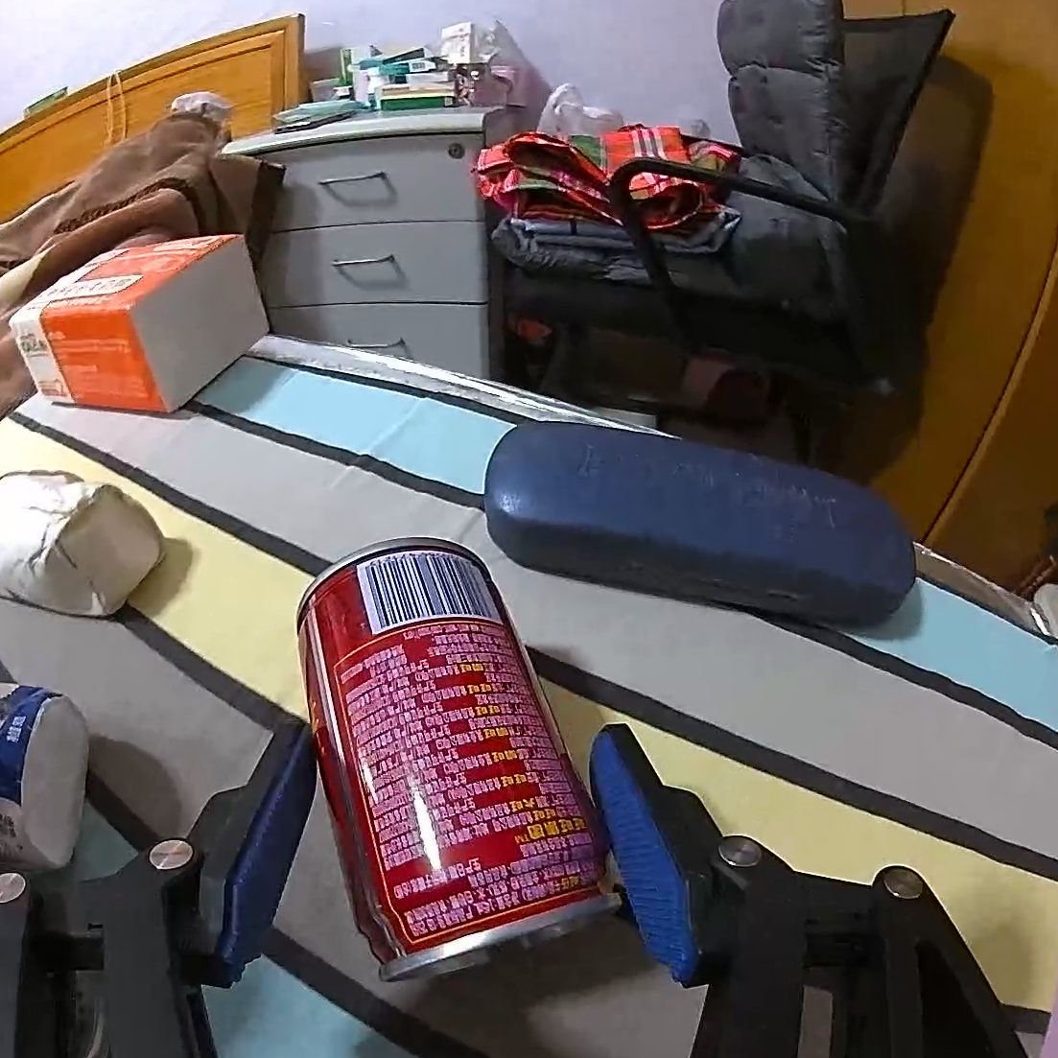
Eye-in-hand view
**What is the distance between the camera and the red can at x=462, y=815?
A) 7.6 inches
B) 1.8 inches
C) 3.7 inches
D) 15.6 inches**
C

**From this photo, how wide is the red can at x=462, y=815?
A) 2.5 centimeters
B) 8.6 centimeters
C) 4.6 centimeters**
C

